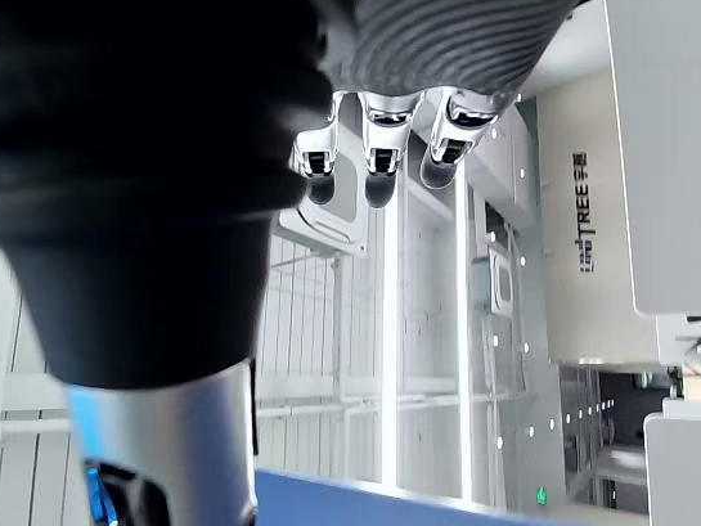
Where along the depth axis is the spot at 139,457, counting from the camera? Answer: The camera sees the spot at 139,457 at a depth of 2.3 inches.
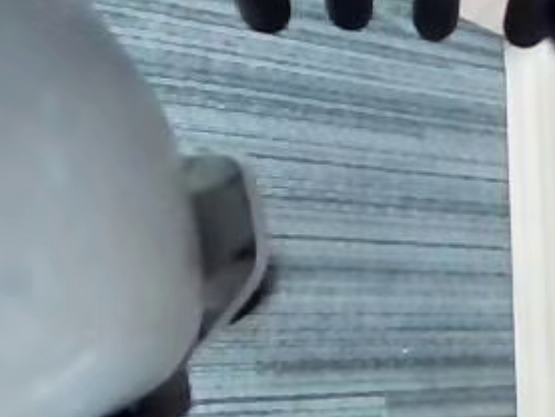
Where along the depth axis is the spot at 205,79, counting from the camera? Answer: The camera sees the spot at 205,79 at a depth of 19.7 inches.
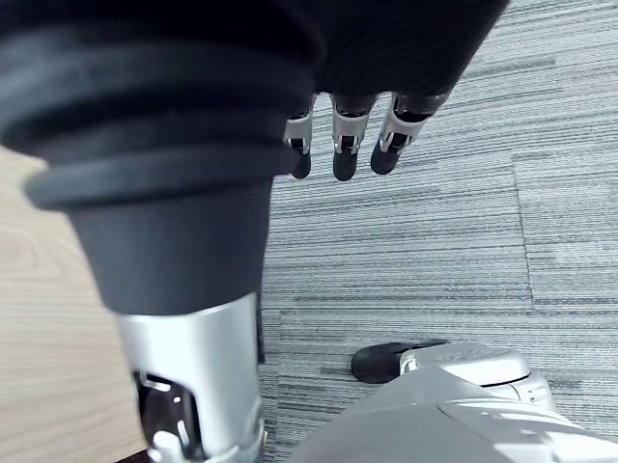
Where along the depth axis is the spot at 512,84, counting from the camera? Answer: The camera sees the spot at 512,84 at a depth of 25.1 inches.
